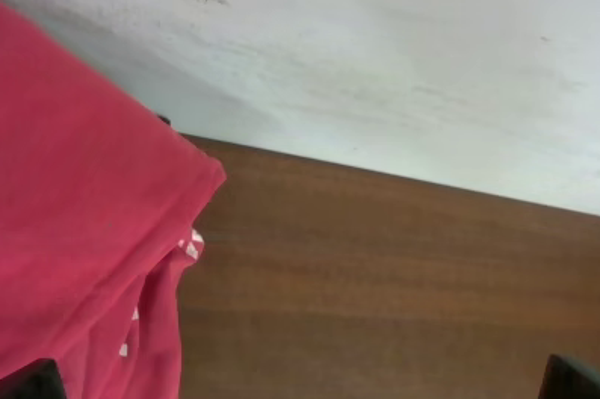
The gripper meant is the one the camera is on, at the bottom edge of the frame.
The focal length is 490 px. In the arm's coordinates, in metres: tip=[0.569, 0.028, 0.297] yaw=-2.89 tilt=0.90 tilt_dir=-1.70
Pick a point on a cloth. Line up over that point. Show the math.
Cloth: at (18, 192)
Going straight down, the gripper lands at: (147, 387)
Gap right in the image ≈ -0.074 m
Gap up in the image ≈ 0.083 m
Image right, in the arm's axes = (cos(yaw), sin(yaw)) = (cos(-2.89), sin(-2.89)) = (-0.969, -0.249)
Image up, in the arm's axes = (-sin(yaw), cos(yaw)) = (0.249, -0.969)
Move = gap right × image right + gap up × image up = -0.074 × (-0.969, -0.249) + 0.083 × (0.249, -0.969) = (0.092, -0.062) m
Target = tip + move = (0.569, 0.028) + (0.092, -0.062) = (0.661, -0.034) m
Length of the move = √(0.092² + (-0.062)²) = 0.111 m
Already lined up (within 0.02 m)? 0.111 ≥ 0.02, so no
